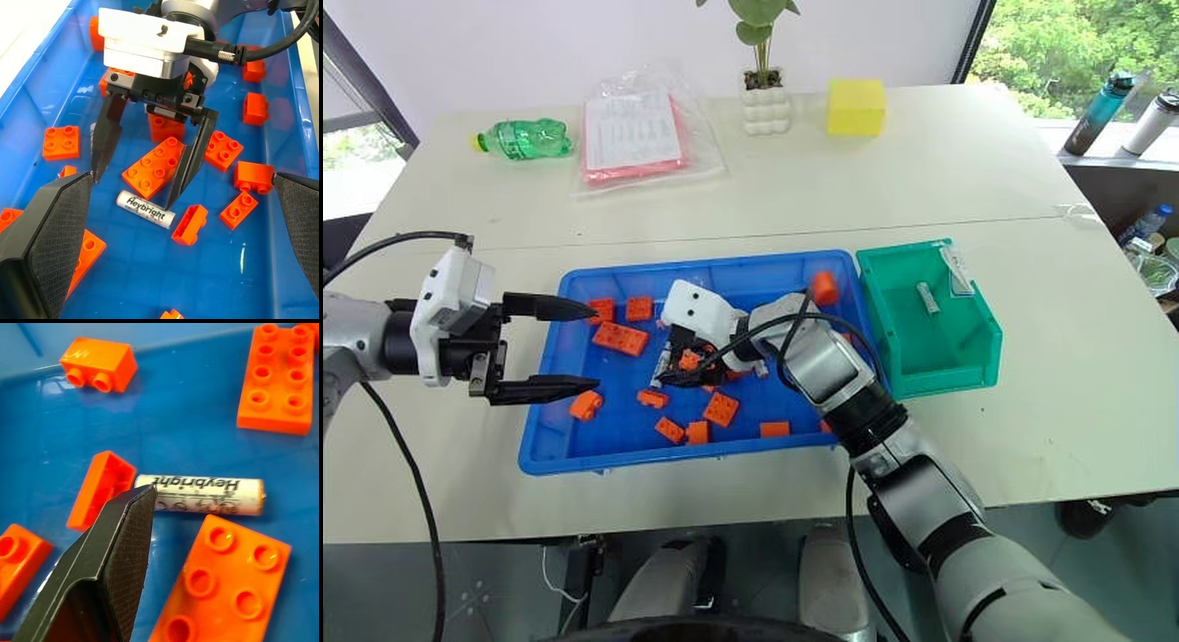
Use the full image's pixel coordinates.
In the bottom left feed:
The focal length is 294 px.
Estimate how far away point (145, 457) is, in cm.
13.4
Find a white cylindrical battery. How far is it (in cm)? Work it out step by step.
Position in the image: (200, 494)
Edge pixels: (198, 512), (200, 476)
Span in pixels = √((200 − 198)² + (512 − 476)²) = 36 px
Actual span ≈ 1.4 cm
Depth = focal length × actual span / span in pixels = 294 × 1.4 / 36 = 11.4 cm
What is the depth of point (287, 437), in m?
0.13
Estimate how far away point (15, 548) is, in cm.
10.3
